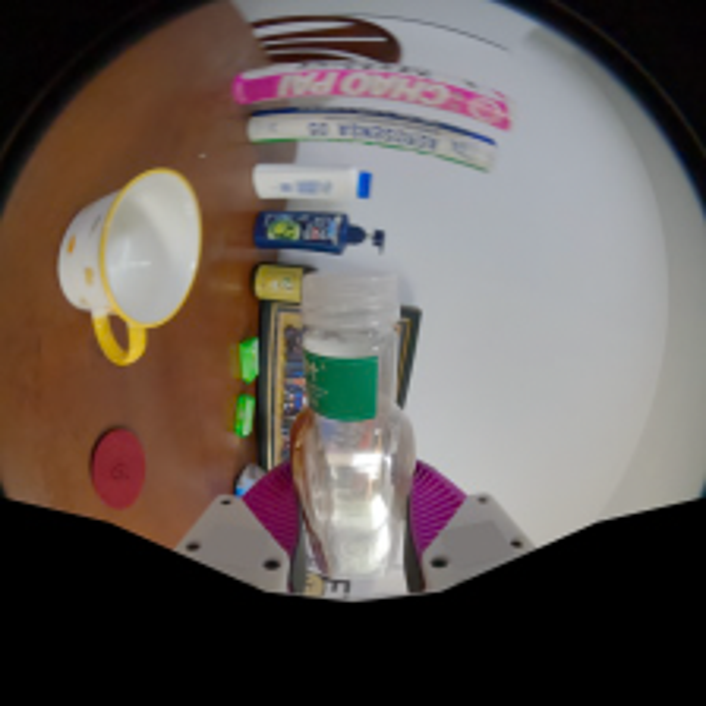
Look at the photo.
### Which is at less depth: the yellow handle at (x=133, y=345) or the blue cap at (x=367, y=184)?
The yellow handle is nearer the lens.

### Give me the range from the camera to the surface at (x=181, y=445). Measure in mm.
About 303 mm from the camera.

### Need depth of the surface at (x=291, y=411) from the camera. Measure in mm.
About 628 mm from the camera.

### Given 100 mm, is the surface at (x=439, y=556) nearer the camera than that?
yep

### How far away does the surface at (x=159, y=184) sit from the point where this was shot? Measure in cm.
I'd say 12 cm.

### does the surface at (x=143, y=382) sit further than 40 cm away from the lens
nope

